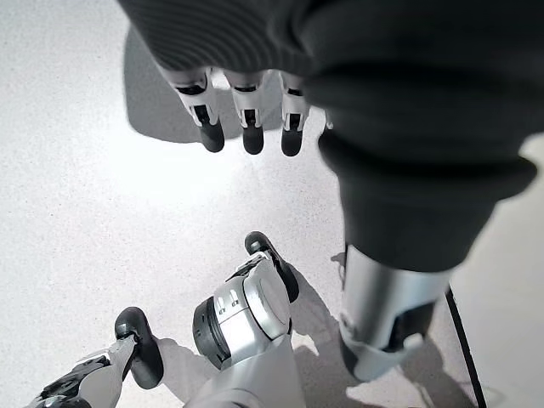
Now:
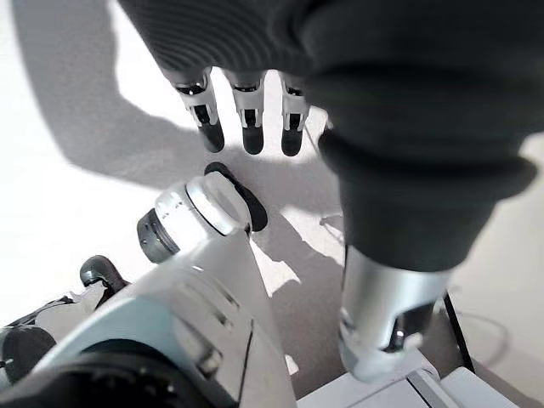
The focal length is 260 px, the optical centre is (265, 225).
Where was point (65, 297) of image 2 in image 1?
[103, 357]
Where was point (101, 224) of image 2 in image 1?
[142, 276]
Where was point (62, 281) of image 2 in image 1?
[96, 327]
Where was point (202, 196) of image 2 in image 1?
[258, 300]
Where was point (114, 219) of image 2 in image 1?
[155, 273]
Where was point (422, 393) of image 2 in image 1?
out of view
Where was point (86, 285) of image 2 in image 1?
[118, 337]
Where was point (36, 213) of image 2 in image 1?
[87, 259]
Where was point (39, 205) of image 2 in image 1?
[92, 252]
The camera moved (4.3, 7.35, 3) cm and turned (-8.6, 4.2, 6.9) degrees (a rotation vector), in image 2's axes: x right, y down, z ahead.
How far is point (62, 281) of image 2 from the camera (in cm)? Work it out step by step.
Same point in image 1: (96, 327)
Lens distortion: too large to triangulate
Depth by eye ≈ 66.5 cm
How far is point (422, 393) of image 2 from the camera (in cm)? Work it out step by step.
Same point in image 1: out of view, so can't triangulate
Depth by eye ≈ 50.6 cm
